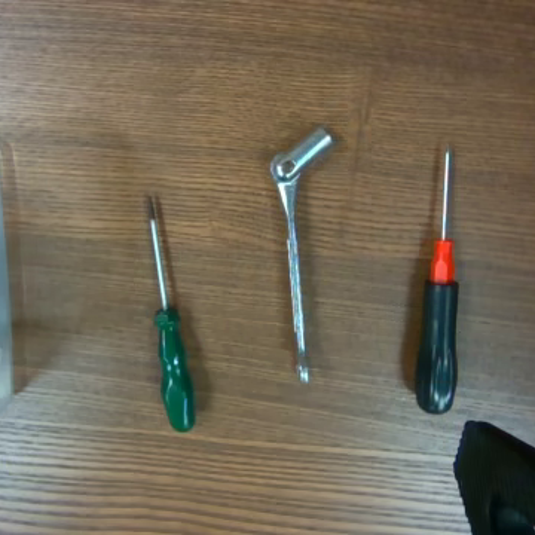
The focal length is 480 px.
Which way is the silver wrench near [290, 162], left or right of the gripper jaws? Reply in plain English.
To line up with the silver wrench near [290, 162], the gripper must shift right.
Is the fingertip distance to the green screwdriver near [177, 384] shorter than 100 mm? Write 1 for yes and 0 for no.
0
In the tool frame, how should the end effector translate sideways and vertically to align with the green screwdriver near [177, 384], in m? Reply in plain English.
The in-plane displacement from the gripper axis to the green screwdriver near [177, 384] amounts to 0.028 m left and 0.106 m down.
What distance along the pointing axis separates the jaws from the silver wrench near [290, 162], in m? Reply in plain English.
Projected onto the approach axis, the distance from the fingertips to the silver wrench near [290, 162] comes to 0.190 m.
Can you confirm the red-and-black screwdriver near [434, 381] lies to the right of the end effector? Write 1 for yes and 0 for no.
1
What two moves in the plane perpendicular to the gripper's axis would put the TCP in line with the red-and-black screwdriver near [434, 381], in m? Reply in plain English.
In the gripper's frame, pointing the fingers straight at the red-and-black screwdriver near [434, 381] calls for a shift of 0.116 m right and 0.098 m down.
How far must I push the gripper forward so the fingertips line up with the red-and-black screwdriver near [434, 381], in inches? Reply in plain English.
Ignoring sideways offset, the red-and-black screwdriver near [434, 381] is ahead of the fingertips along the gripper's axis by 5.7 in.
